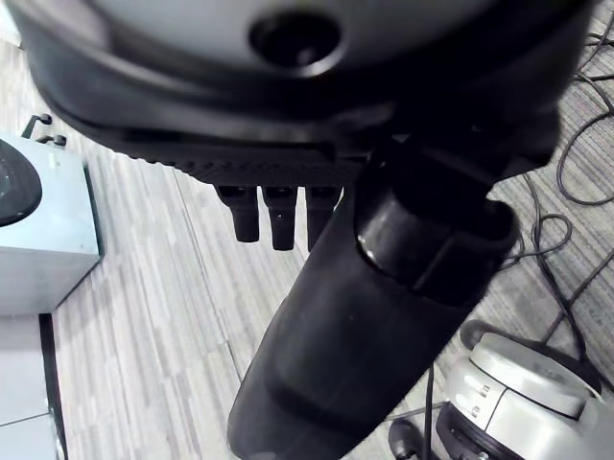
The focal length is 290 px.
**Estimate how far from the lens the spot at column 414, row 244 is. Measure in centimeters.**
8.9 cm

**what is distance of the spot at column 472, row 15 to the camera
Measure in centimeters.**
6.2 cm

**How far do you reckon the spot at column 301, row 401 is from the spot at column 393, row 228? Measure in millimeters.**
65 mm

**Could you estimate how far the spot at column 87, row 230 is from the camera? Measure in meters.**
1.171 m

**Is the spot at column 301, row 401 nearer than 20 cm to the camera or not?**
yes

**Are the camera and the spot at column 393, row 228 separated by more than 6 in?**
no

